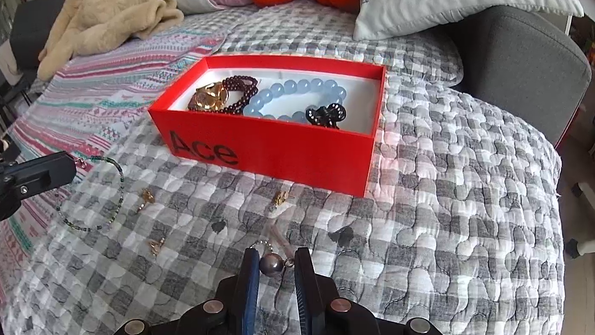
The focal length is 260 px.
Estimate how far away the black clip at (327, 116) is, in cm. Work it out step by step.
Physical span ≈ 2.6 cm
Endpoints: (305, 116), (346, 116)
Apparent span = 346 - 305 = 41 px
Depth = focal length × physical span / apparent span = 260 × 2.6 / 41 = 16.5 cm
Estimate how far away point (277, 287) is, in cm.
14.9
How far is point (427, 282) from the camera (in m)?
0.134
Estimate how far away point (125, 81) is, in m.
0.521
